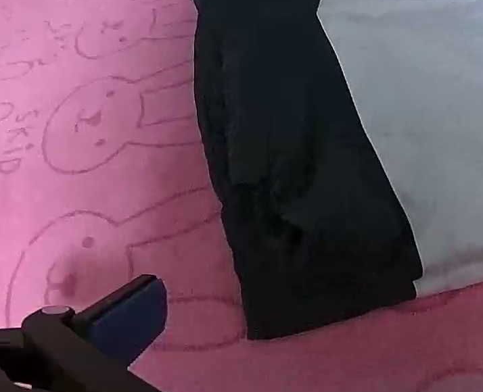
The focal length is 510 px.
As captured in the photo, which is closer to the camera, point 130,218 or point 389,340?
point 389,340

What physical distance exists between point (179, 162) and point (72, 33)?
0.573 ft

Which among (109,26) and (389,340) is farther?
(109,26)

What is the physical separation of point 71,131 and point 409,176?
0.19 meters

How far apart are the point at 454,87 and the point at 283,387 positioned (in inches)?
5.51

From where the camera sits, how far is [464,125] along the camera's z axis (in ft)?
0.62

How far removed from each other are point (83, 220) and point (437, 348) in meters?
0.17

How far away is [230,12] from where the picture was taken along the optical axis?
240 millimetres

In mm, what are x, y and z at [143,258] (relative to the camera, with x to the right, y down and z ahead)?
(-43, 27, 217)

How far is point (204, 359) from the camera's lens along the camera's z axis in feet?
0.61

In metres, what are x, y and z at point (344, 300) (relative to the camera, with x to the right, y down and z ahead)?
(0.037, 0.039, 0.182)

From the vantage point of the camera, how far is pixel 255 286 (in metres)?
0.19

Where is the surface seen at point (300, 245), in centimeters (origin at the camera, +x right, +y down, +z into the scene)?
(2.1, 1.8, 18.0)

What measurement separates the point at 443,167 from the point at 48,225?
0.18m

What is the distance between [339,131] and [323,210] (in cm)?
3.6

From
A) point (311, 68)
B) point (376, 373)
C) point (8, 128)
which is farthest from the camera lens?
point (8, 128)

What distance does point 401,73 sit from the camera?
0.667ft

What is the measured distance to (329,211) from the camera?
0.18 metres

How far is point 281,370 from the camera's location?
179mm

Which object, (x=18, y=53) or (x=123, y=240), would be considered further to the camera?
(x=18, y=53)

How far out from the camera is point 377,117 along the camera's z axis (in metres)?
0.20

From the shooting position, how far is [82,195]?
0.24m

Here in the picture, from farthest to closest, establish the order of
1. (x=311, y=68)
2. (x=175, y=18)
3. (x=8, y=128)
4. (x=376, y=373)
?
(x=175, y=18), (x=8, y=128), (x=311, y=68), (x=376, y=373)
